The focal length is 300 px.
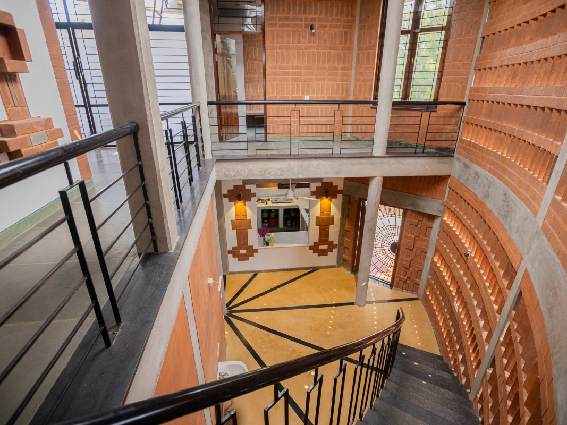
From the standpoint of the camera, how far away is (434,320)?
5.25m

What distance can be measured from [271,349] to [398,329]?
8.41 ft

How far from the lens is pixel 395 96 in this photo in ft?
18.3

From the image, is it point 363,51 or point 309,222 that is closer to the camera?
point 363,51

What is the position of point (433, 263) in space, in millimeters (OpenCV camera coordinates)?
(2715, 927, 5424)

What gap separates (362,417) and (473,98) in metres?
4.23

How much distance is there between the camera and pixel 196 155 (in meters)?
3.64

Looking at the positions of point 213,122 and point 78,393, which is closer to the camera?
point 78,393

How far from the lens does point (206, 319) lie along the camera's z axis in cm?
317

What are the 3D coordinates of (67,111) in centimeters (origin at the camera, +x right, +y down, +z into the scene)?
(-203, -95, 284)

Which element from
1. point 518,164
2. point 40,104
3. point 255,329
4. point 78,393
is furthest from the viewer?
point 255,329

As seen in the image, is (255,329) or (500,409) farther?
(255,329)

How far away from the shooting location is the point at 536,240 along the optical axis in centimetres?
242

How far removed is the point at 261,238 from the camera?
280 inches

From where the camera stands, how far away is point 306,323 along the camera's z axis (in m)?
5.46

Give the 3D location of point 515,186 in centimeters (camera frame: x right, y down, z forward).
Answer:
(232, -26, 298)

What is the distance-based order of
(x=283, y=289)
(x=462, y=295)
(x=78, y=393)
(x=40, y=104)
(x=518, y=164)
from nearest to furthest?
(x=78, y=393)
(x=40, y=104)
(x=518, y=164)
(x=462, y=295)
(x=283, y=289)

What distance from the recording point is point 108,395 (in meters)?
1.02

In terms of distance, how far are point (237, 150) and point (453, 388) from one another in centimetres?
436

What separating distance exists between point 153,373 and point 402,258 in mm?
5608

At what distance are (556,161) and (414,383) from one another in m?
2.67

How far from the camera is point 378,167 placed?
182 inches

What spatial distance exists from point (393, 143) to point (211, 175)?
12.2 feet
